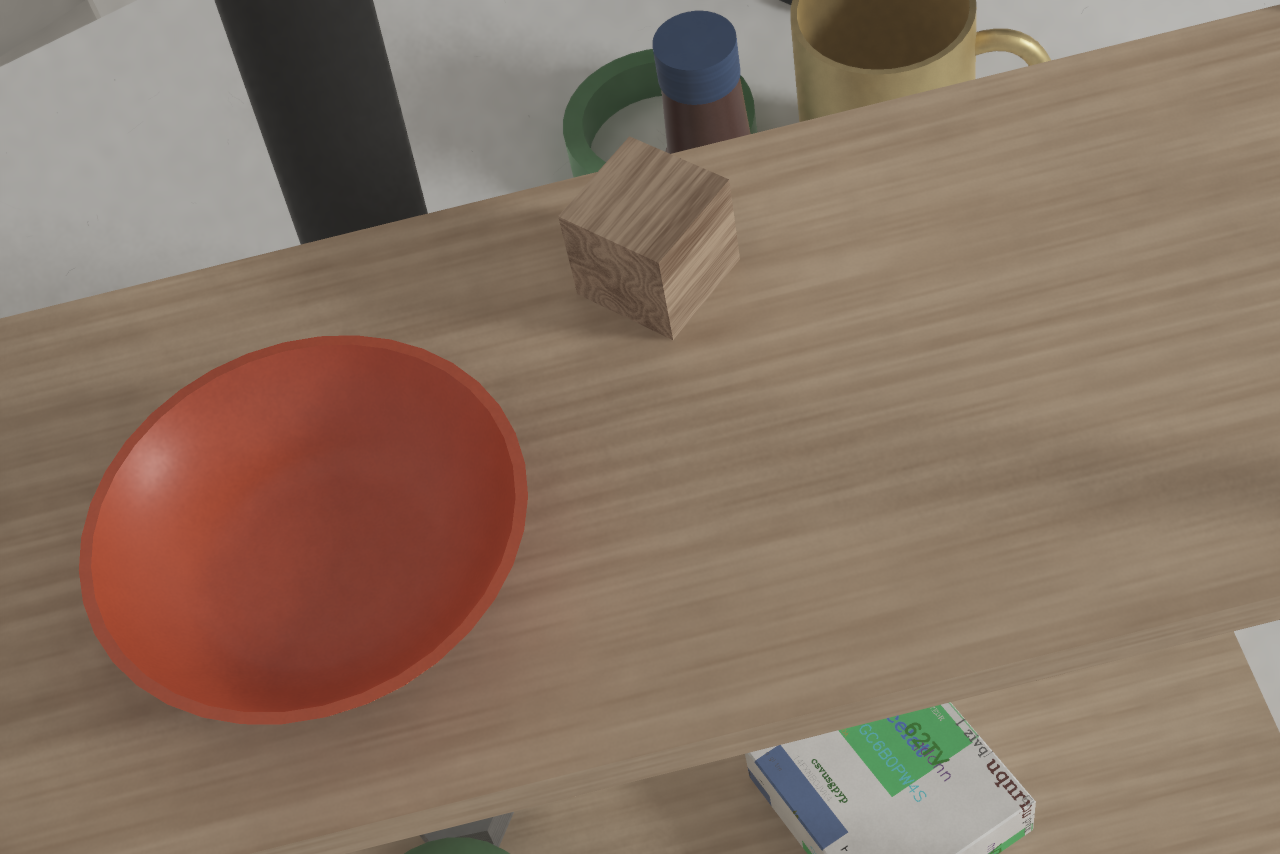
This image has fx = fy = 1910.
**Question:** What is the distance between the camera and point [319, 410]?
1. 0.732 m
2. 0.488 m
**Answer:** 2. 0.488 m

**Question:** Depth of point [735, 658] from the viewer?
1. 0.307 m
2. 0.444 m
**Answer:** 2. 0.444 m

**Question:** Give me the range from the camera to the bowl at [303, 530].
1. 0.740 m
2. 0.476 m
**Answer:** 2. 0.476 m

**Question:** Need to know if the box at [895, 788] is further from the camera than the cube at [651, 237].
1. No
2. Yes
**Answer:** 2. Yes

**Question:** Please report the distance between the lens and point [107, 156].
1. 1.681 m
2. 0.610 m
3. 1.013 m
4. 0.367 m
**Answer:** 3. 1.013 m

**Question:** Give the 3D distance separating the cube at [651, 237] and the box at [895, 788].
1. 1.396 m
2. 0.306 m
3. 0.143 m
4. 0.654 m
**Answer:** 2. 0.306 m

